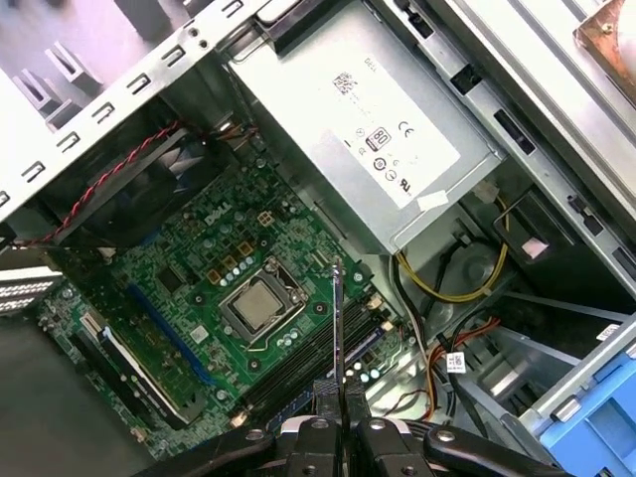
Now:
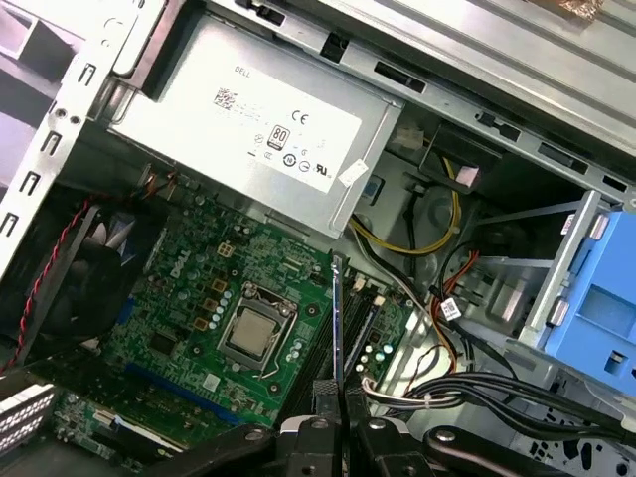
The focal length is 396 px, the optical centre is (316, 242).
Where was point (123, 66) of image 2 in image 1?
[268, 14]
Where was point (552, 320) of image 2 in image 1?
[558, 414]
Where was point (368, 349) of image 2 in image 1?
[356, 366]
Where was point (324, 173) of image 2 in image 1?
[406, 189]
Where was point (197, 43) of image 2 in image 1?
[340, 21]
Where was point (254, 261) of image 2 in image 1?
[286, 241]
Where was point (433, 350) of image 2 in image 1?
[415, 393]
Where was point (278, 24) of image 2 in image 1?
[424, 36]
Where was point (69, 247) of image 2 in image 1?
[144, 157]
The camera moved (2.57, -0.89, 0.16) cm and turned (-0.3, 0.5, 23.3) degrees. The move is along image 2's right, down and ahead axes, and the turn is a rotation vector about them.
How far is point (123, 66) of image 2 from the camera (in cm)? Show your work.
Same point in image 1: (268, 14)
Lens distortion: small
Without the rotation = (268, 14) rotated by (0.3, -0.5, -23.3) degrees = (177, 49)
Disparity in x = 177 - 123 = 54 px
Pixels from centre = 177 - 316 = -139 px
Depth = (focal length * move right - pixels from centre * move ahead) / disparity = (396 * 2.57 - (-139) * 0.16) / 54 = (1017.72 - (-22.24)) / 54 = 1039.96 / 54 = 19.3 cm
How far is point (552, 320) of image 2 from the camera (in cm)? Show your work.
Same point in image 1: (558, 414)
Lens distortion: small
Without the rotation = (558, 414) rotated by (0.3, -0.5, -23.3) degrees = (600, 302)
Disparity in x = 600 - 552 = 48 px
Pixels from centre = 600 - 316 = 284 px
Depth = (focal length * move right - pixels from centre * move ahead) / disparity = (396 * 2.57 - 284 * 0.16) / 48 = (1017.72 - 45.44) / 48 = 972.28 / 48 = 20.3 cm
